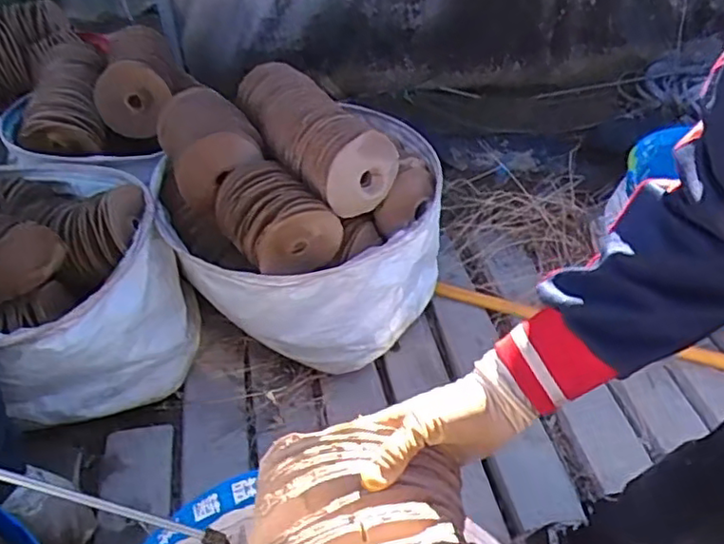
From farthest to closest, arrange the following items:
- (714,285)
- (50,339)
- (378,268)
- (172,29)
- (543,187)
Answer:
(172,29) → (543,187) → (378,268) → (50,339) → (714,285)

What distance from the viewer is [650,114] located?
7.321ft

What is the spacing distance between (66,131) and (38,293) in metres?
0.434

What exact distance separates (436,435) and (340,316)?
75.9 cm

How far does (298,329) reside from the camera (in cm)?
120.1

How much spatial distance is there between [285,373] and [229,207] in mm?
373

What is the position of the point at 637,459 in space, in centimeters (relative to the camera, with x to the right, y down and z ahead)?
(49.7, 33.9, 116.3)

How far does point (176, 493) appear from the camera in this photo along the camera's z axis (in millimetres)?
1132

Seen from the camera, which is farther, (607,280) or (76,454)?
(76,454)

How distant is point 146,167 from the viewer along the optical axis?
4.496 feet

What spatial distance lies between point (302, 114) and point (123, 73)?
0.471m

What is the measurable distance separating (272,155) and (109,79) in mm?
496

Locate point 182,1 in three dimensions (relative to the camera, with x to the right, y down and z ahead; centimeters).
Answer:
(-60.8, -91.8, 218.3)

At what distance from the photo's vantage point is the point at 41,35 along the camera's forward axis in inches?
72.88

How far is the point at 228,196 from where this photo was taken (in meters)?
1.152

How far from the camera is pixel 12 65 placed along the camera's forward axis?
1.811m

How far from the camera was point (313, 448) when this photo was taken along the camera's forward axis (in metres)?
0.464

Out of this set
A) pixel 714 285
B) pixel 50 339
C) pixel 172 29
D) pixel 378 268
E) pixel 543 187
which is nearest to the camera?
pixel 714 285

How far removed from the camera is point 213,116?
1.243 m

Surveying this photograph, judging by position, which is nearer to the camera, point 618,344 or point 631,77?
point 618,344

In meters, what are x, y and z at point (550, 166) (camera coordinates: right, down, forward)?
(0.586, -0.326, 1.999)

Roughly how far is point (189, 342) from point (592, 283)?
0.983 m

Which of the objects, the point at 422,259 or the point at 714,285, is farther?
the point at 422,259
